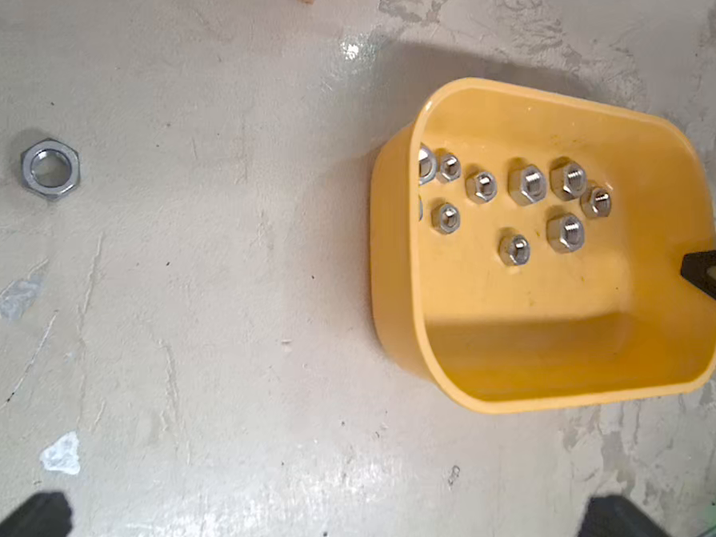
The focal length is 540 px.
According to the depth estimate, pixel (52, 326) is 24.1 cm from the camera.
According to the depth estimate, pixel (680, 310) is 39.6 cm from the camera.
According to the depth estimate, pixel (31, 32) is 23.7 cm from the camera.
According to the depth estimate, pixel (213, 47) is 27.9 cm from the camera.
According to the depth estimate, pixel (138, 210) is 26.0 cm from the camera.
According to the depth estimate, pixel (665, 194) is 39.9 cm from the camera.
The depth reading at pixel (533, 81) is 39.7 cm.
